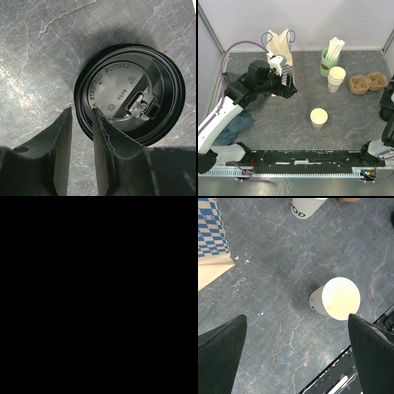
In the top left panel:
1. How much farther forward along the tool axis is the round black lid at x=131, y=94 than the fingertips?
Around 28 millimeters.
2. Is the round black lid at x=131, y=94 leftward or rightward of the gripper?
Right.
